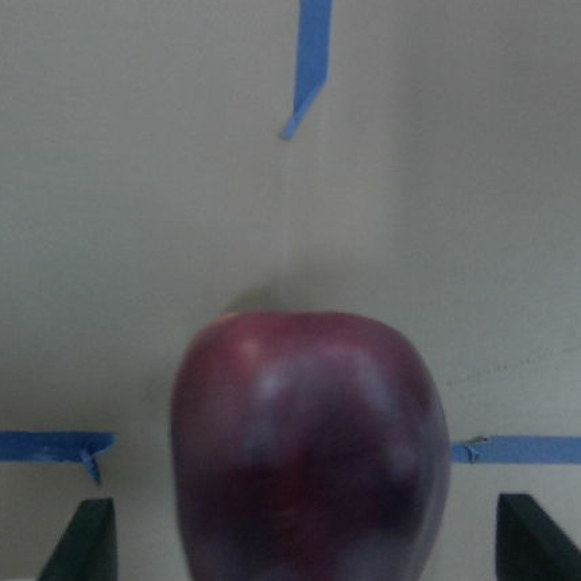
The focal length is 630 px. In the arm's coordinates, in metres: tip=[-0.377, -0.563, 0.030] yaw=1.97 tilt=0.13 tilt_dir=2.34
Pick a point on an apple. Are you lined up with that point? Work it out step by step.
Apple: at (310, 460)
Spot straight below the gripper: (292, 489)
Offset right in the picture ≈ 0.005 m
Offset up in the picture ≈ 0.008 m
Picture right, in the arm's axes = (cos(yaw), sin(yaw)) = (cos(1.97), sin(1.97)) = (-0.389, 0.921)
Picture up, in the arm's axes = (-sin(yaw), cos(yaw)) = (-0.921, -0.389)
Move = offset right · picture right + offset up · picture up = 0.005 · (-0.389, 0.921) + 0.008 · (-0.921, -0.389) = (-0.009, 0.001) m
New position = tip + move = (-0.377, -0.563) + (-0.009, 0.001) = (-0.386, -0.562) m
Length of the move = √((-0.009)² + 0.001²) = 0.009 m
Lined up (within 0.02 m)? 0.009 < 0.02, so yes
